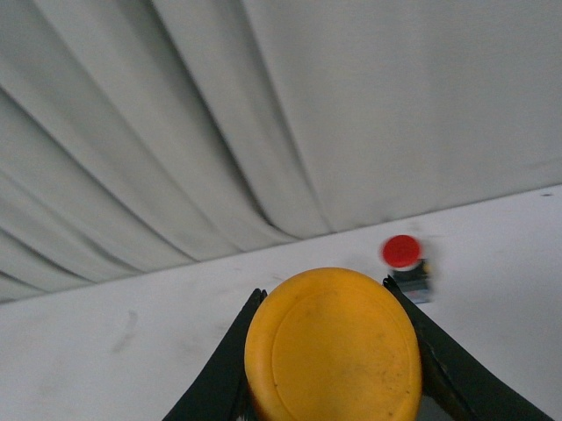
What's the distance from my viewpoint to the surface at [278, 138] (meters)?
0.349 meters
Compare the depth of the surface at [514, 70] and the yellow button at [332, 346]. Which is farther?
The surface at [514, 70]
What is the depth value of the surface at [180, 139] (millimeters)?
350 millimeters
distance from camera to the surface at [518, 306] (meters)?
0.322 meters
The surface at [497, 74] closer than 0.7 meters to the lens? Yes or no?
Yes
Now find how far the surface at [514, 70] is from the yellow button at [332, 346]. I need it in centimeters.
31.8 centimeters
